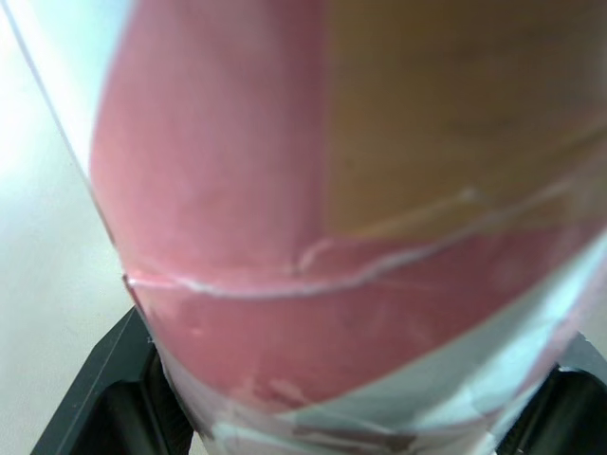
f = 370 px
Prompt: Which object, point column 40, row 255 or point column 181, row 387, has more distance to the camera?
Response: point column 40, row 255

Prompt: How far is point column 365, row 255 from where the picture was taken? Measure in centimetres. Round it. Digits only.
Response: 11

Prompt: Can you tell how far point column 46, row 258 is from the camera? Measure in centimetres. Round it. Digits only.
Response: 14

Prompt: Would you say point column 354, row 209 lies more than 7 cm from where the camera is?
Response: Yes.

